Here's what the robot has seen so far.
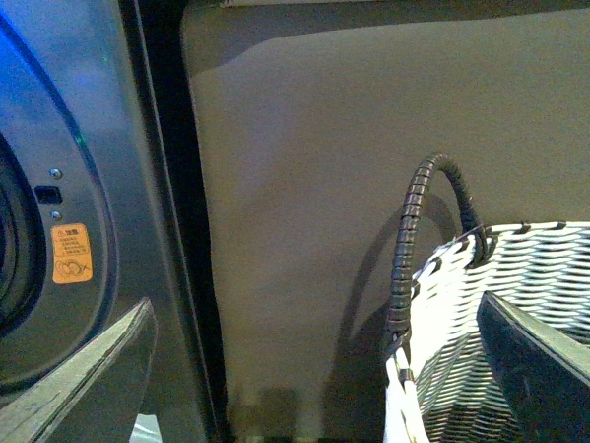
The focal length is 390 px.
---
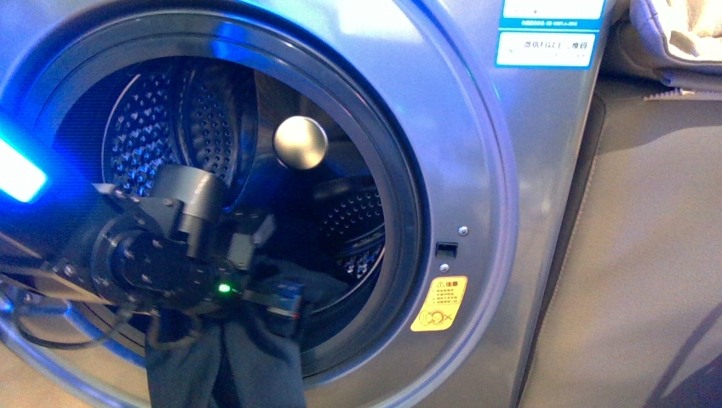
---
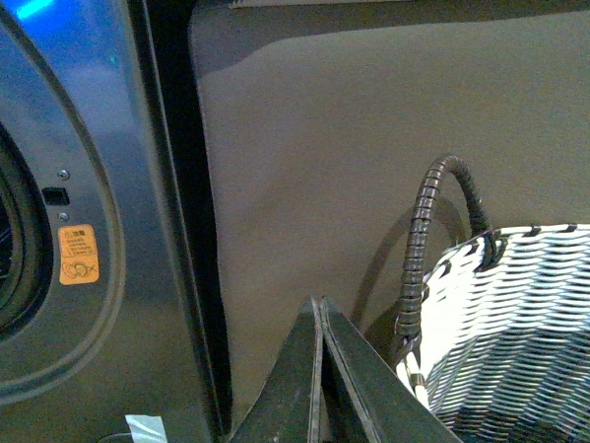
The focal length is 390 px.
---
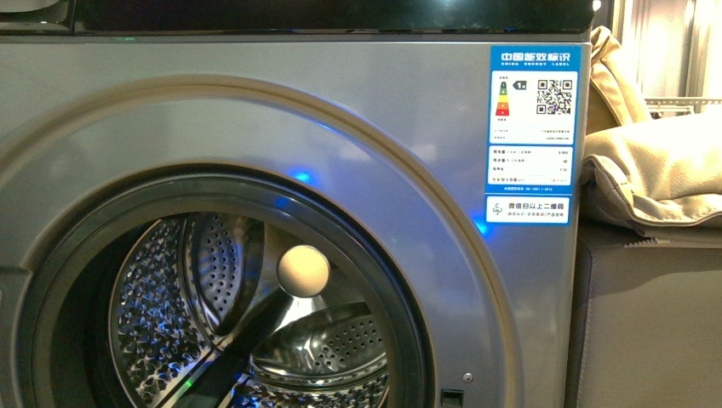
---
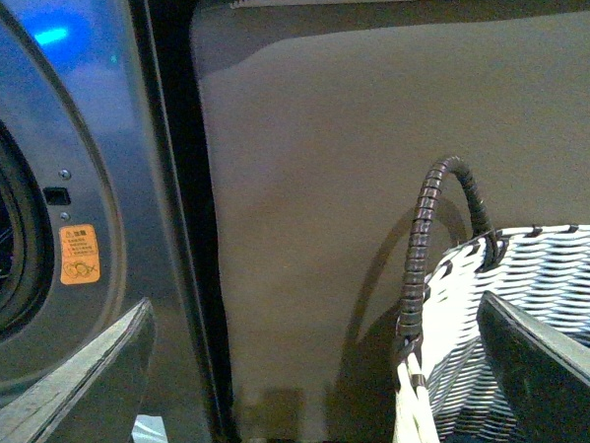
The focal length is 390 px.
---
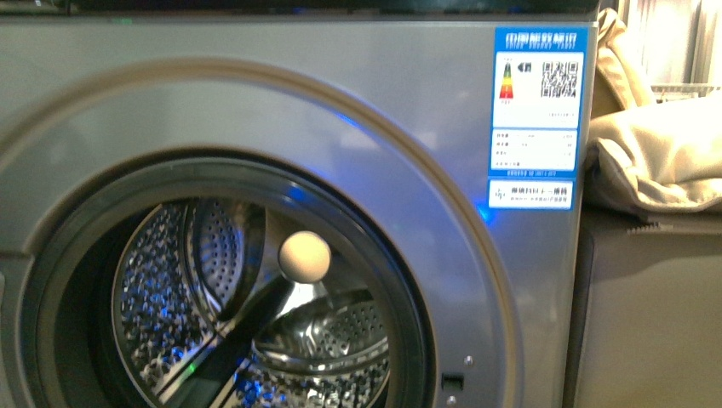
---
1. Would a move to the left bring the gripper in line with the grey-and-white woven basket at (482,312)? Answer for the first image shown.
Nope.
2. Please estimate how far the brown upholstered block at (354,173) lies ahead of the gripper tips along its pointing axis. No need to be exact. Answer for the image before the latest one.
20 cm or so.
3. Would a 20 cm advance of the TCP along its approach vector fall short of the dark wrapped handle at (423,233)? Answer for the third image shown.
Nope.
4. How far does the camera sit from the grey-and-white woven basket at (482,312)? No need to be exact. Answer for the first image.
Around 10 cm.
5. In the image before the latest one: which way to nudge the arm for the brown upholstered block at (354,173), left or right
I'm going with right.
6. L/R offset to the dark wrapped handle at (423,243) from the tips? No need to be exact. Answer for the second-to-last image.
About 6 cm to the right, I think.
